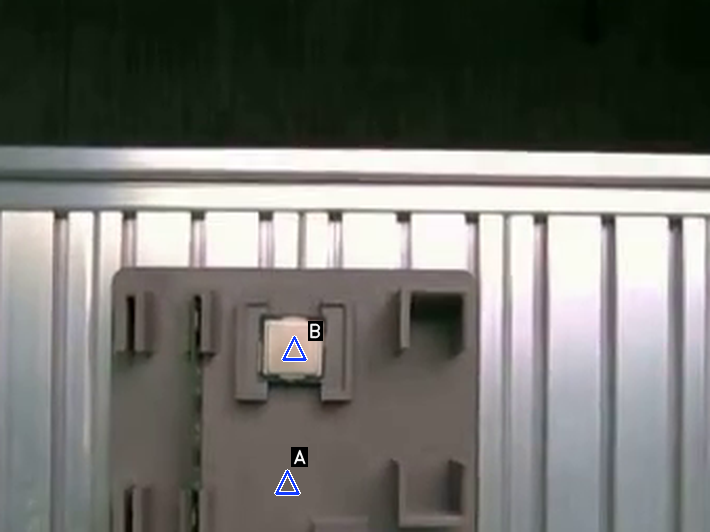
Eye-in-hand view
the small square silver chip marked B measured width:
3 cm.
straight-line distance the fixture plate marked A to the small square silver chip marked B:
8 cm.
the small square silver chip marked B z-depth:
46 cm.
